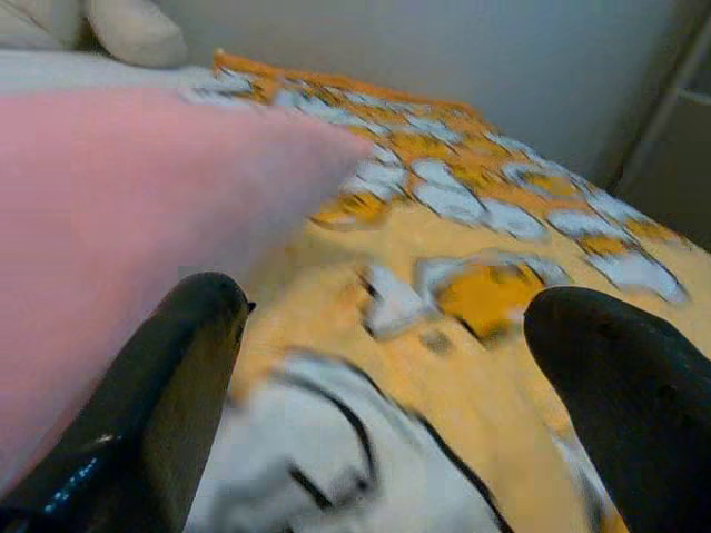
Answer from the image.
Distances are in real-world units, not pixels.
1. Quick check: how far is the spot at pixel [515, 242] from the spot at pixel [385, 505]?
Around 417 mm
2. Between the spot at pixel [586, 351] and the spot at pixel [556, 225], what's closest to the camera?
The spot at pixel [586, 351]
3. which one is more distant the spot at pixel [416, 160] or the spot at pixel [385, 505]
The spot at pixel [416, 160]
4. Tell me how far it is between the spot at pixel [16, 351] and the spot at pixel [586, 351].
Around 190 mm
